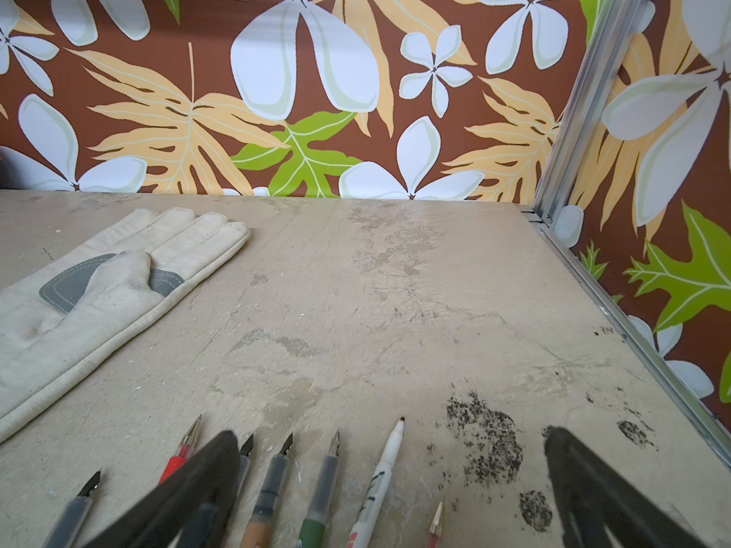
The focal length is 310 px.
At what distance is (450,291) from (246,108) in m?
0.349

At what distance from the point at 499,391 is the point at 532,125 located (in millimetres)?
374

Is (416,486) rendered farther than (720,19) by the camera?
No

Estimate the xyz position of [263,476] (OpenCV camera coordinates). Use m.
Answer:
(-0.058, 0.109, 0.184)

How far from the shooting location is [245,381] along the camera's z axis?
22.9cm

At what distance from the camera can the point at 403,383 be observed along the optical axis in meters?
0.227

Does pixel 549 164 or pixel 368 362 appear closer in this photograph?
pixel 368 362

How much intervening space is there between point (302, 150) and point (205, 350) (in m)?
0.303

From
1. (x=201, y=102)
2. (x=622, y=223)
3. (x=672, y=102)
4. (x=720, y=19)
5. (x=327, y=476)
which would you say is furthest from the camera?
(x=201, y=102)

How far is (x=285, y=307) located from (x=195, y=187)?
1.023 ft

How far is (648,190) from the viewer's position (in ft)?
1.041

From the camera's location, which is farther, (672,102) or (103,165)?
(103,165)

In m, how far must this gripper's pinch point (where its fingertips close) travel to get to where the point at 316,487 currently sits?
0.105

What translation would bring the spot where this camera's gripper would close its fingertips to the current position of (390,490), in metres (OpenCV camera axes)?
(0.008, 0.066, 0.083)

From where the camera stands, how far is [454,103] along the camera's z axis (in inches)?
16.21

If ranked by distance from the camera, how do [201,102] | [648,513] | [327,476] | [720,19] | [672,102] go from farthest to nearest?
[201,102]
[672,102]
[720,19]
[327,476]
[648,513]

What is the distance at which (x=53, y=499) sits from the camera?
0.587 ft

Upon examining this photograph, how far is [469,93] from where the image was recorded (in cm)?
40.4

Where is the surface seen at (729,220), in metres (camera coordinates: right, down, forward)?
(0.313, -0.043, 0.239)

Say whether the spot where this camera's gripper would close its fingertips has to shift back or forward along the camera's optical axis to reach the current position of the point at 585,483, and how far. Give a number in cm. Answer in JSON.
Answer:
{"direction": "back", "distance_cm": 2.6}

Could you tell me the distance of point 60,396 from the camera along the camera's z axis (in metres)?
0.217

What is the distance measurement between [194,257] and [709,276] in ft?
1.569

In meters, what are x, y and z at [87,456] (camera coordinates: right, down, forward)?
(-0.160, 0.099, 0.194)

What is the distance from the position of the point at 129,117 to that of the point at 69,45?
8.0 cm

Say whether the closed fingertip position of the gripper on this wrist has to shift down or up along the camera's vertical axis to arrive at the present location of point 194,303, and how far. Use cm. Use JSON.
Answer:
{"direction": "up", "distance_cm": 2.5}

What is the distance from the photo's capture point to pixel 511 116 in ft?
1.373

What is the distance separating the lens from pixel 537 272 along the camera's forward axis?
328 millimetres
